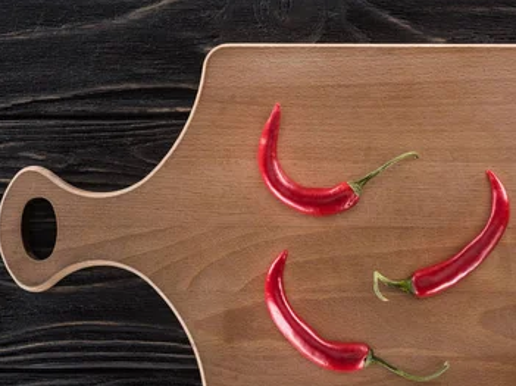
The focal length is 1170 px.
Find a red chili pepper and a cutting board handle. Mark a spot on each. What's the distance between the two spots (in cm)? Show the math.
Red chili pepper: pixel (315, 341), depth ≈ 70.8 cm
Cutting board handle: pixel (69, 228), depth ≈ 72.5 cm
Gap across the image ≈ 16.8 cm
Depth gap = 72.5 − 70.8 = 1.7 cm
Distance = √(gap across the image² + depth gap²) = √(16.8² + 1.7²) = 16.9 cm
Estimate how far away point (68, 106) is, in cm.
74.7
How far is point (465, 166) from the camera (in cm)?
71.5
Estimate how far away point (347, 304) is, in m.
0.72
